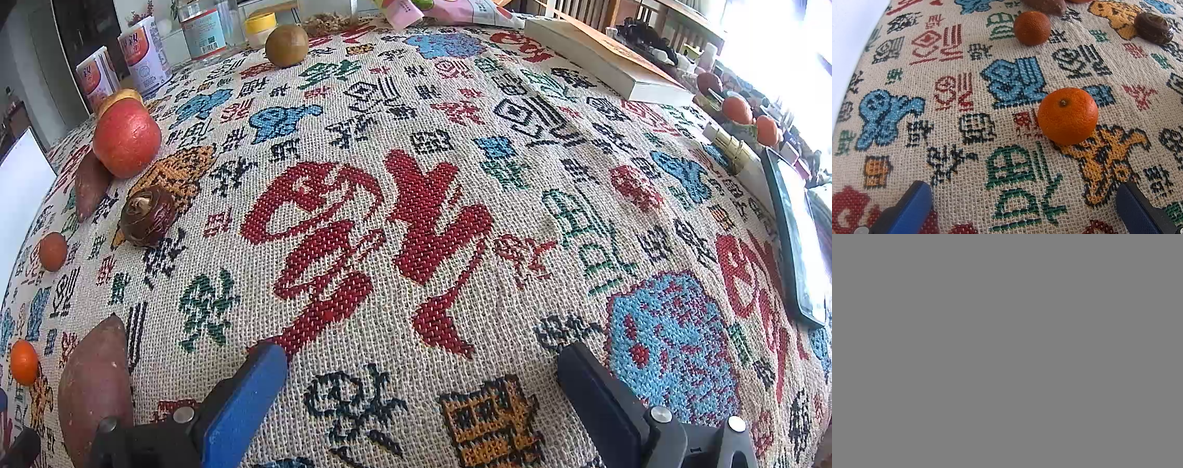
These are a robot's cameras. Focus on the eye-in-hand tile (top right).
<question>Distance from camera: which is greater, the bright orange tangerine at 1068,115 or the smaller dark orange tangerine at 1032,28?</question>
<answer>the smaller dark orange tangerine</answer>
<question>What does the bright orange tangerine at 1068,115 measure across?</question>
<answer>3.3cm</answer>
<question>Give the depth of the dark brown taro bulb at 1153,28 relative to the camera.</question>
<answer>18.5cm</answer>
